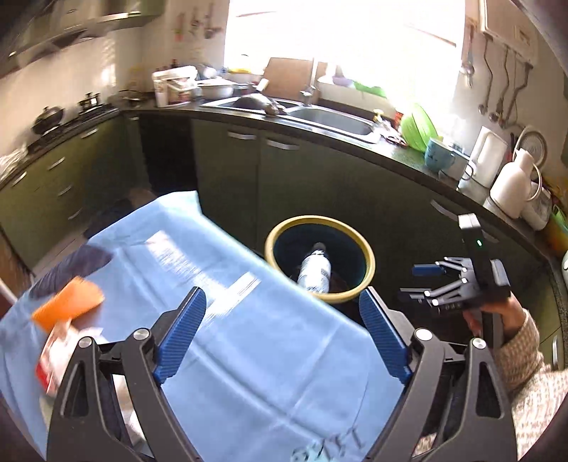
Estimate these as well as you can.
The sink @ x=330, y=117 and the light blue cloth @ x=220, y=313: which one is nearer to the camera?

The light blue cloth is closer to the camera.

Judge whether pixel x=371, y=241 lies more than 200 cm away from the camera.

No.

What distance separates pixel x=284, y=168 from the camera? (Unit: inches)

31.2 in.

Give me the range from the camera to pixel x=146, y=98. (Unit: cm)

Somewhere near 130.8 cm.

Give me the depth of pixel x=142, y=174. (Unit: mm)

Maybe 1475 mm.

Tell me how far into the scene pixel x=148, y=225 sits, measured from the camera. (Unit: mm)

I'd estimate 361 mm.

